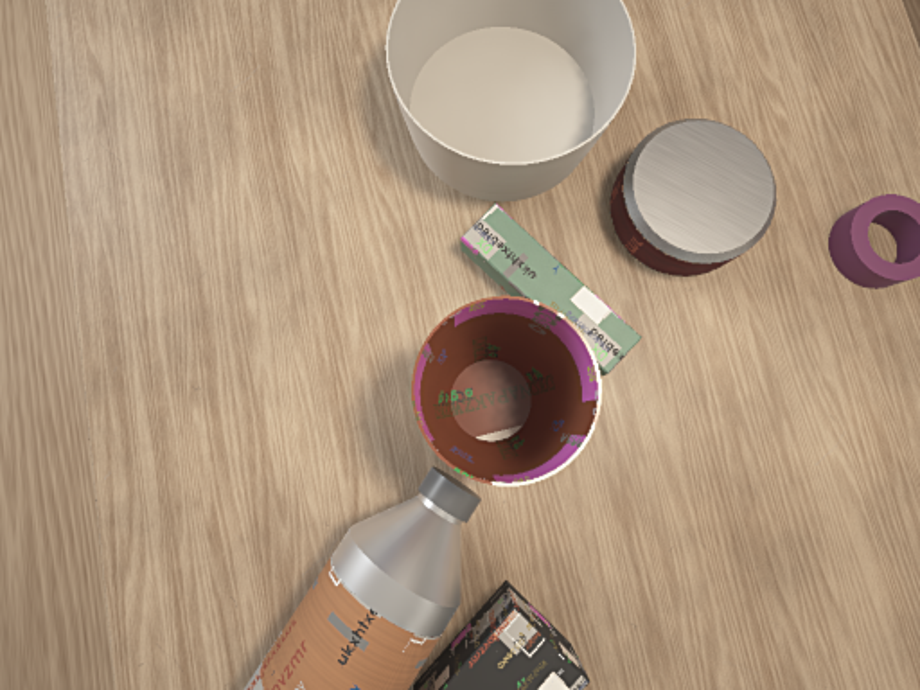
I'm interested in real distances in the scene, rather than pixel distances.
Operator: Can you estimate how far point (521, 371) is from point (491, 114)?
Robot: 16 cm
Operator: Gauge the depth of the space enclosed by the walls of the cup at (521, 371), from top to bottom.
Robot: 10 cm
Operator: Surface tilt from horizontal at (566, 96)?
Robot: 0 degrees
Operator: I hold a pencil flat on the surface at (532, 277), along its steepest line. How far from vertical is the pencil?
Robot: 90 degrees
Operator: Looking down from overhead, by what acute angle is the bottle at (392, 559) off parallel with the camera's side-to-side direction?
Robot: 57 degrees
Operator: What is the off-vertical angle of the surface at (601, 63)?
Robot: 7 degrees
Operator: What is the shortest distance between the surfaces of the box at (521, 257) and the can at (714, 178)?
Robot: 4 cm
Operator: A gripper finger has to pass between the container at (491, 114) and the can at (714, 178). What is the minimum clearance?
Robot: 2 cm
